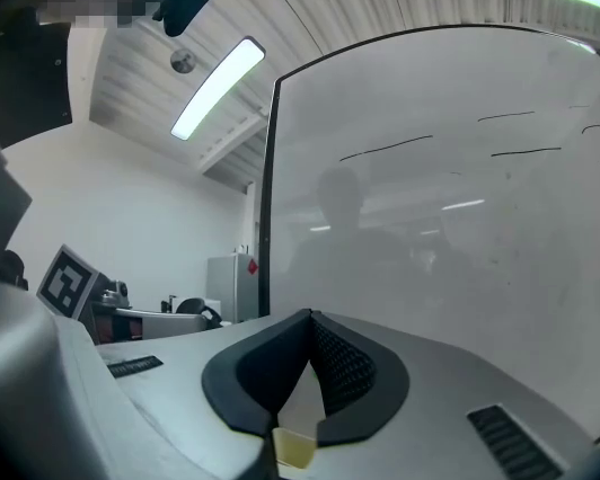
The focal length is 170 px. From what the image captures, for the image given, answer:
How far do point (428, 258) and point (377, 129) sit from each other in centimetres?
18.2

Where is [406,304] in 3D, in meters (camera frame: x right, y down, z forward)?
(0.103, 0.066, 0.146)

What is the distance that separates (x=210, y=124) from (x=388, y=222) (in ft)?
7.783

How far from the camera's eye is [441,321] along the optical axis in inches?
4.95

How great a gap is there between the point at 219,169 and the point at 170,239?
136.4 centimetres

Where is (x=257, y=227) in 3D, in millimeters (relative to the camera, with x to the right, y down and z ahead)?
(-710, -211, 2826)

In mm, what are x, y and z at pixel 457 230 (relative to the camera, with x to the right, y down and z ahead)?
(156, -6, 130)

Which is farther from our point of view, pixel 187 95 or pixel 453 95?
pixel 187 95

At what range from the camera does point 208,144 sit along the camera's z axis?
6.597 feet

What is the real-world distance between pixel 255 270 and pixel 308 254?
2.115 metres

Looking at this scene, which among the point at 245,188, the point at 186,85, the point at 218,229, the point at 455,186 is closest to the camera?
the point at 455,186

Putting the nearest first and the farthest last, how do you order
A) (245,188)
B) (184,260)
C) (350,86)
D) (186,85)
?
(350,86)
(186,85)
(184,260)
(245,188)

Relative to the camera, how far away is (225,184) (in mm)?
2620

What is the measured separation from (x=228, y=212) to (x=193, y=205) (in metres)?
0.565

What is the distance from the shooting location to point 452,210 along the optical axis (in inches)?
5.30

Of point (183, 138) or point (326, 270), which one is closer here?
point (326, 270)

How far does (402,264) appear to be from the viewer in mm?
155

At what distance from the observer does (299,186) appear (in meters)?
0.240

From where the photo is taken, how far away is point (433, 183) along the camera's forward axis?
14.8cm

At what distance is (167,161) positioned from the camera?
1.914m

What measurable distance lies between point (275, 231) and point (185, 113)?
1657 mm

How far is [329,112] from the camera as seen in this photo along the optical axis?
0.240 m

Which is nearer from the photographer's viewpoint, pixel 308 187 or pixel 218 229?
pixel 308 187
